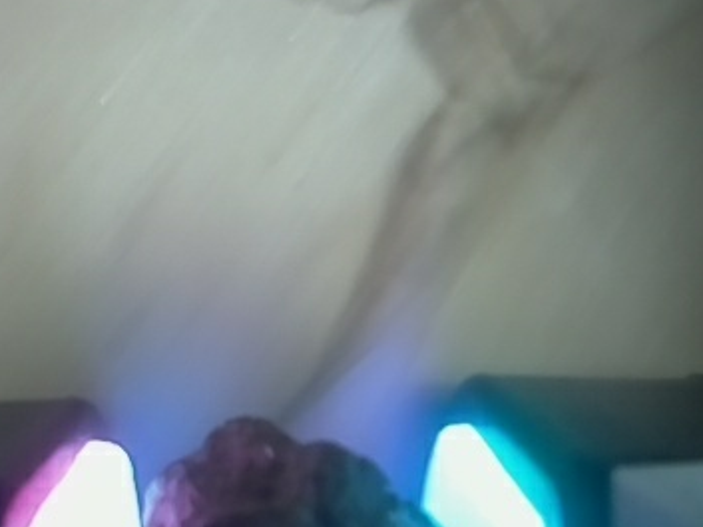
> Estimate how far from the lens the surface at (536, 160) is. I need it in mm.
95 mm
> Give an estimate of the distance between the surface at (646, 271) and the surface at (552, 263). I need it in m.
0.014 m
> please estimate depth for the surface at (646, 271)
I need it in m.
0.098 m
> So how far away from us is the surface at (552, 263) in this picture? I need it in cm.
9.5 cm
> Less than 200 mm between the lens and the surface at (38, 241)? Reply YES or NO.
YES
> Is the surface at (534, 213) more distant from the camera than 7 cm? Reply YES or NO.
YES
